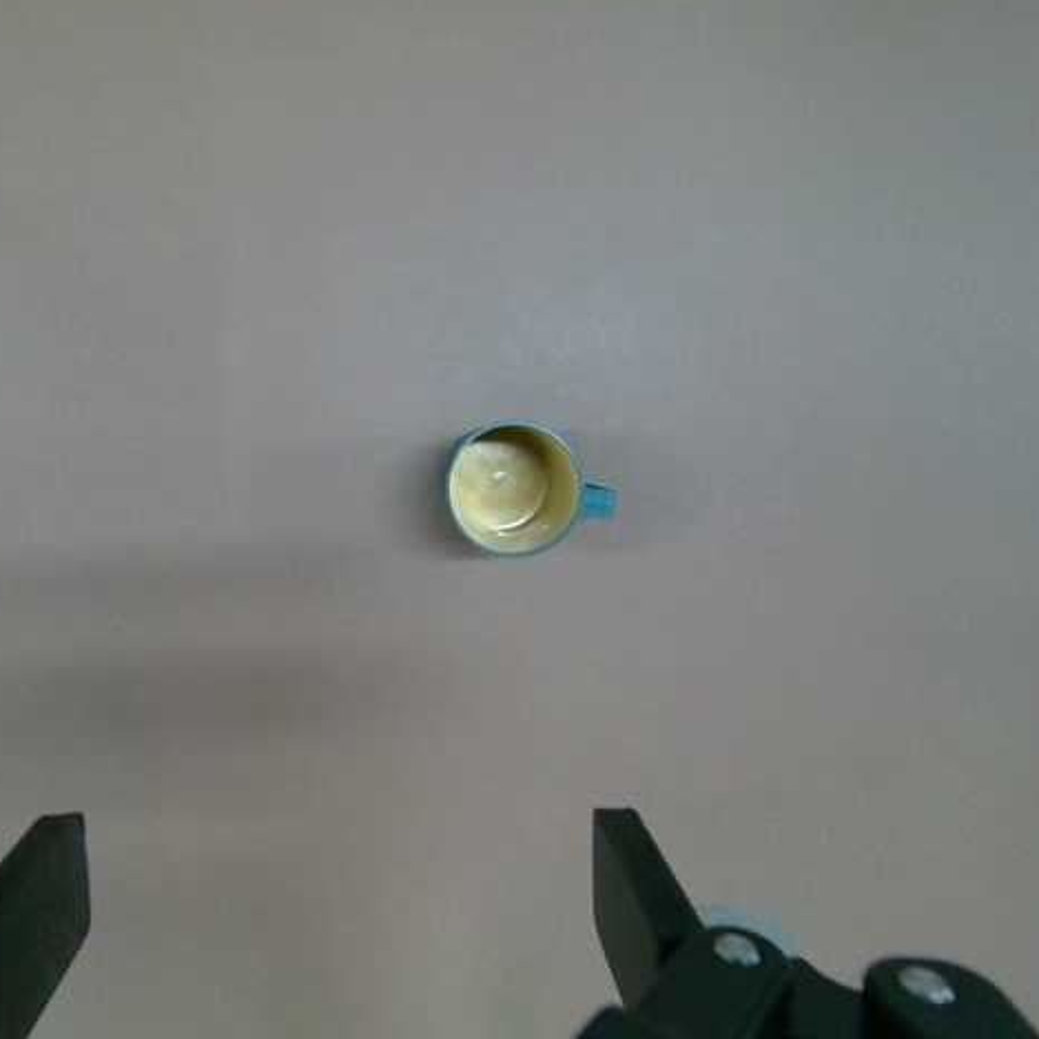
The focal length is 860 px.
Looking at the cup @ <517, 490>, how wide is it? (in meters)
Best guess: 0.092 m.
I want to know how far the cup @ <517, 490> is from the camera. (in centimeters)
Around 60.2 cm.
